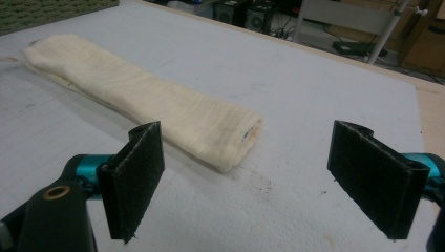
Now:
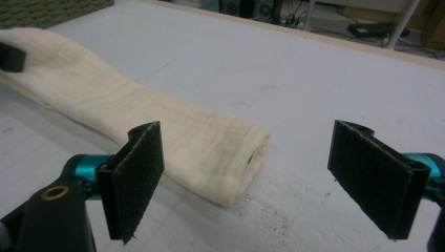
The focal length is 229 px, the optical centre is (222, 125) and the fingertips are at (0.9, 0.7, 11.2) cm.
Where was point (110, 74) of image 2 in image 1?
[124, 64]
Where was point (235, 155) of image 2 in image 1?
[234, 131]
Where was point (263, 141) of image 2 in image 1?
[257, 124]
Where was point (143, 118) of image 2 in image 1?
[157, 100]
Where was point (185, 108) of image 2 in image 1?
[192, 96]
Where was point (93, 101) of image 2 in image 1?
[115, 83]
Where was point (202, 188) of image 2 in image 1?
[206, 154]
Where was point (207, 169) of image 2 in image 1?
[211, 141]
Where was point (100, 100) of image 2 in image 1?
[120, 83]
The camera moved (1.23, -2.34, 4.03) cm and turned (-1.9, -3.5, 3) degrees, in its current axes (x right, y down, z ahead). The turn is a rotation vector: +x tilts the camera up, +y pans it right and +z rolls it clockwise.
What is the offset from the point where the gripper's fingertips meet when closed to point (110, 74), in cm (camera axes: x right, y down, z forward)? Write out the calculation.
In image 1: (124, 64)
Lens distortion: small
Corrected for the turn = (124, 64) rotated by (1.9, 3.5, -3) degrees = (136, 62)
Disparity in x = 136 - 110 = 26 px
Pixels from centre = 136 - 222 = -86 px
Depth = (focal length * move right - pixels from centre * move ahead) / disparity = (229 * 1.23 - (-86) * 4.03) / 26 = (281.67 - (-346.58)) / 26 = 628.25 / 26 = 24.2 cm
Right of the camera = (x - centre x) * depth / focal length = (110 - 222) * 24.2 / 229 = -11.8 cm
Down from the camera = (y - centre y) * depth / focal length = (74 - 125) * 24.2 / 229 = -5.4 cm
From the fingertips = (right, down, depth) - fingertips = (-11.8, -5.4, 24.2) - (0.9, 0.7, 11.2) = (-12.7, -6.1, 13.0) cm
Would closing now pinch that exact spot? no
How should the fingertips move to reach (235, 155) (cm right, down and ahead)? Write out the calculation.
In image 1: (234, 131)
Lens distortion: small
Corrected for the turn = (234, 131) rotated by (1.9, 3.5, -3) degrees = (248, 122)
Disparity in y = 122 - 155 = -33 px
Pixels from centre = 122 - 125 = -3 px
Depth = (focal length * move down - pixels from centre * move ahead) / disparity = (229 * (-2.34) - (-3) * 4.03) / (-33) = (-535.86 - (-12.09)) / (-33) = -523.77 / (-33) = 15.9 cm
Right of the camera = (x - centre x) * depth / focal length = (235 - 222) * 15.9 / 229 = 0.9 cm
Down from the camera = (y - centre y) * depth / focal length = (155 - 125) * 15.9 / 229 = 2.1 cm
From the fingertips = (right, down, depth) - fingertips = (0.9, 2.1, 15.9) - (0.9, 0.7, 11.2) = (0.0, 1.4, 4.7) cm
Would closing now pinch that exact spot? no
